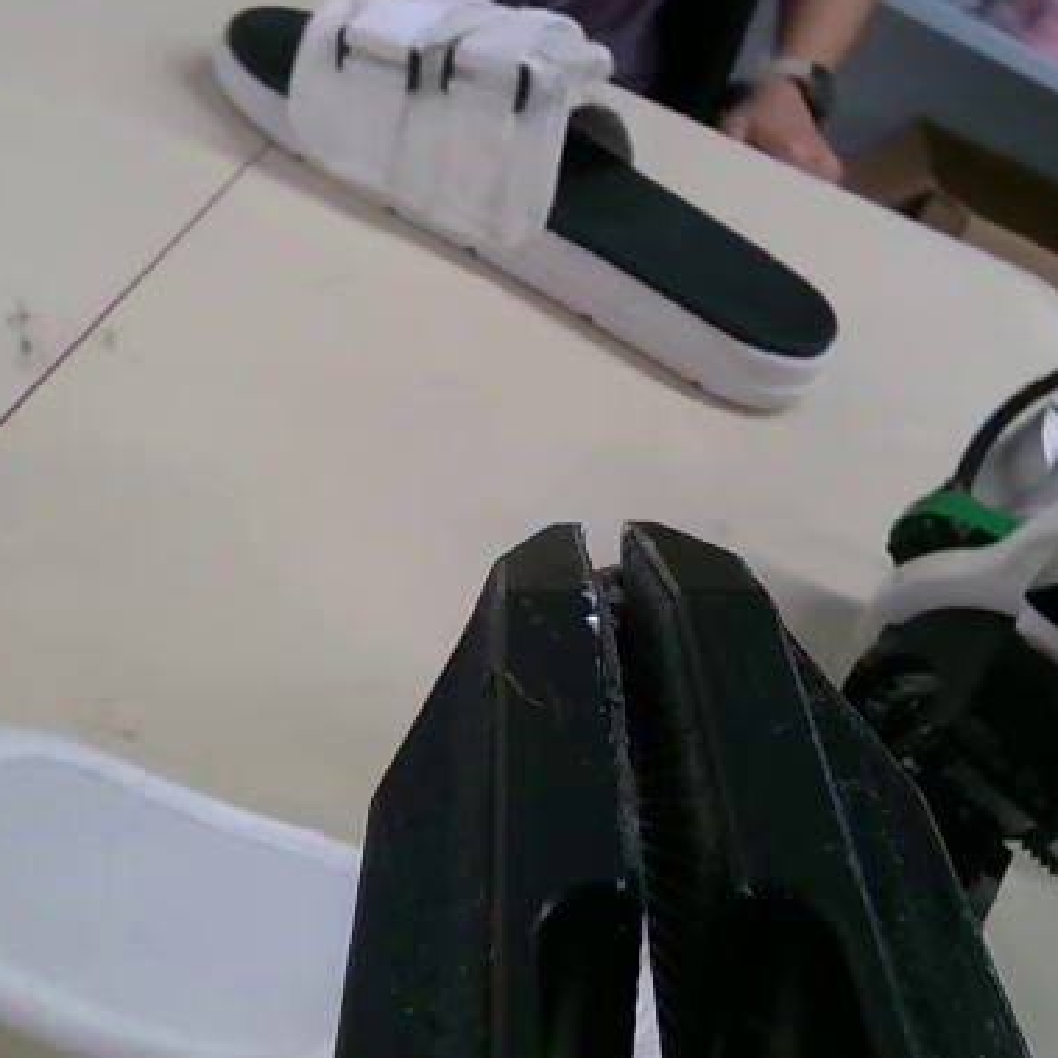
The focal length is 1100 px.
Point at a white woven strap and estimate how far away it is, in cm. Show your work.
Position in the image: (431, 96)
Edge pixels: (306, 41), (562, 150)
Size in pixels = sqrt((562 - 306)**2 + (150 - 41)**2) = 278 px
Real size ~ 9.8 cm
Distance = focal length * real size / size in pixels = 1100 * 9.8 / 278 = 38.8 cm
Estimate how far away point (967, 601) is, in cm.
23.2
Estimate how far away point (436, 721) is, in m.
0.07
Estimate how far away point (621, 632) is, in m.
0.08
